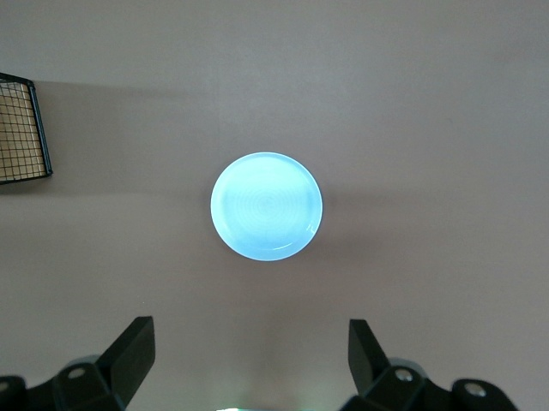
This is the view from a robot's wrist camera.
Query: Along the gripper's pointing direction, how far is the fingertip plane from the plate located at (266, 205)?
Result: 410 millimeters
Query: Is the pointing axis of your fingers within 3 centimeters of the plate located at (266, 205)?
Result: yes
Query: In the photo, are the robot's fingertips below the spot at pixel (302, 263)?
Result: yes
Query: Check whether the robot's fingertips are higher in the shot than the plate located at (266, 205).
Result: no
